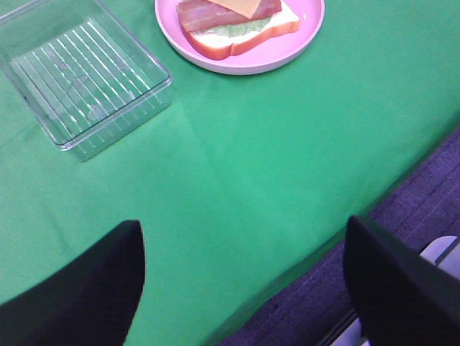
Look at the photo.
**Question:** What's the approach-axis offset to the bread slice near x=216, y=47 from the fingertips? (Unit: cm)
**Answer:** 36.2cm along the approach axis.

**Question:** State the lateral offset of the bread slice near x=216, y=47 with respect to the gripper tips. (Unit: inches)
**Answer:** Maybe 1.0in to the left.

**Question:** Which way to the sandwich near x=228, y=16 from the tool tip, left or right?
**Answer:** Left, that's it.

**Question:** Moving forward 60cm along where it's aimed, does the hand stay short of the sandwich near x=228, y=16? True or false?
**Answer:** False.

